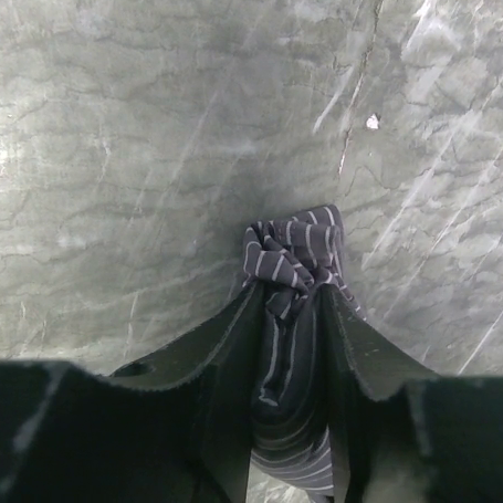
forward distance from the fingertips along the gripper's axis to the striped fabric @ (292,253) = 11 millimeters
